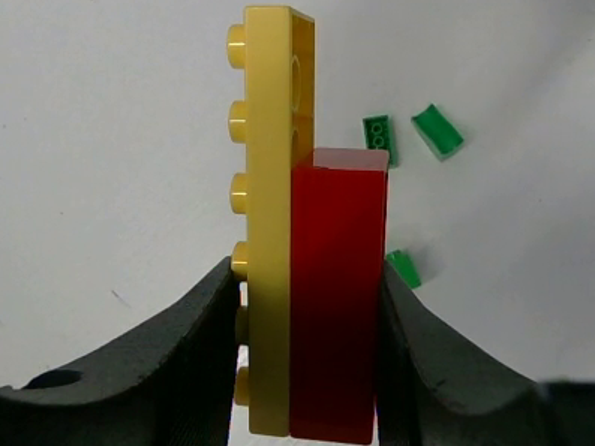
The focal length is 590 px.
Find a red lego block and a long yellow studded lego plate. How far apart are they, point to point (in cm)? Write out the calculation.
Red lego block: at (337, 216), depth: about 12.3 cm
Long yellow studded lego plate: at (275, 41), depth: about 11.7 cm
Offset across the image: about 3.7 cm
Depth offset = 12.3 - 11.7 = 0.6 cm
Total distance = sqrt(offset across the image^2 + depth offset^2) = sqrt(3.7^2 + 0.6^2) = 3.7 cm
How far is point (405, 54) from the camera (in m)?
0.373
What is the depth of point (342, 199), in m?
0.122
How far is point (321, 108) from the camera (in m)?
0.375
